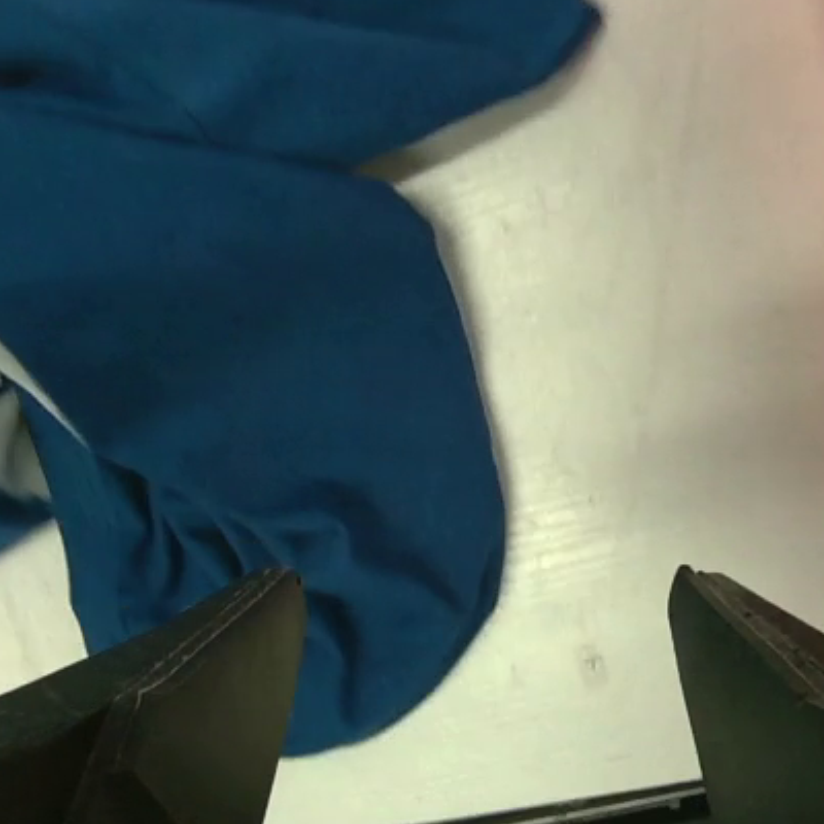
* **TCP to the blue cloth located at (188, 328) along tool axis (meters):** 0.118
* **TCP lateral offset to the blue cloth (meters):** 0.092 to the left
